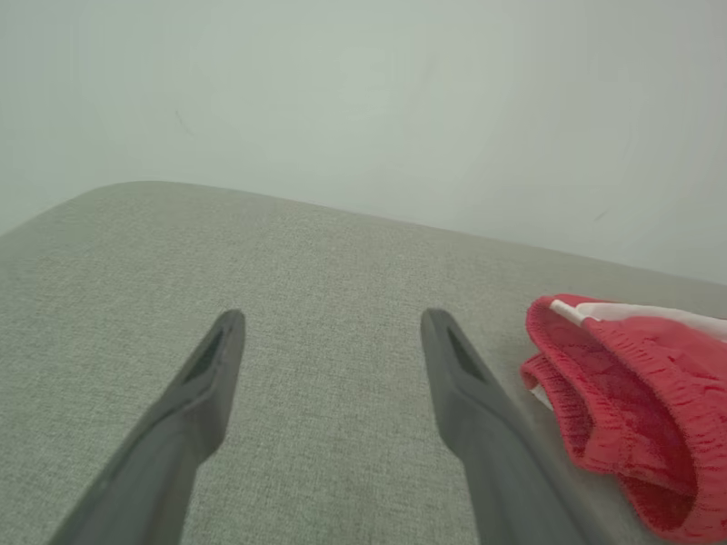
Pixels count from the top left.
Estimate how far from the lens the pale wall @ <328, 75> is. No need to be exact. approx. 0.57 metres
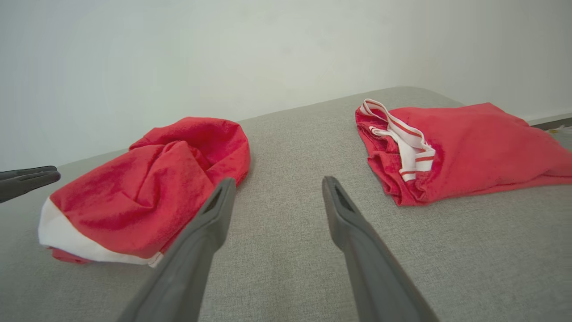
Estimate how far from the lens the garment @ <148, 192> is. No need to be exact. approx. 0.20 metres
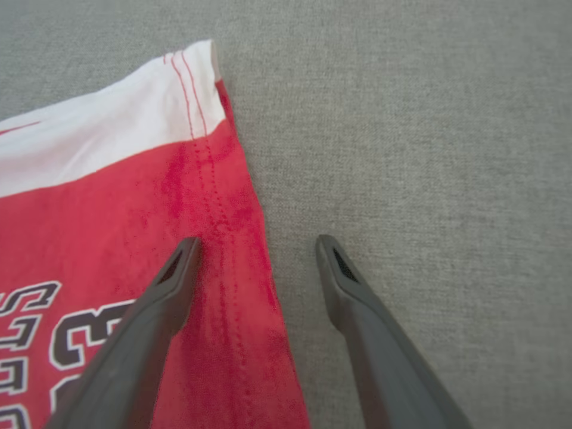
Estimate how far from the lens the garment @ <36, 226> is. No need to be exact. approx. 0.11 metres
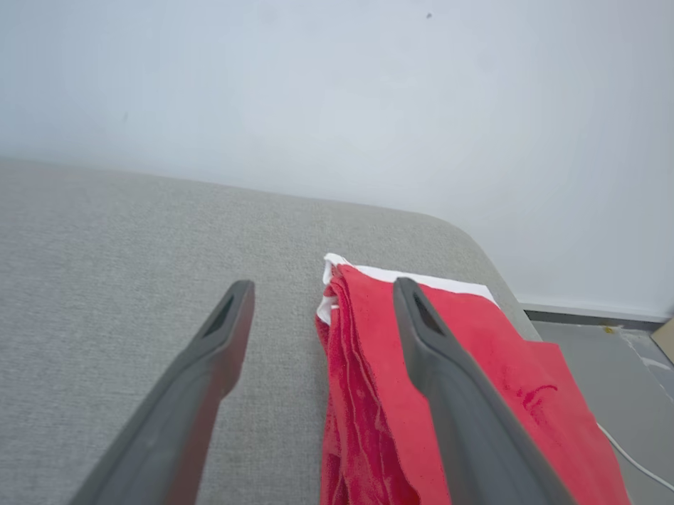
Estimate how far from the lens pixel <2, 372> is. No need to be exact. approx. 0.18 metres
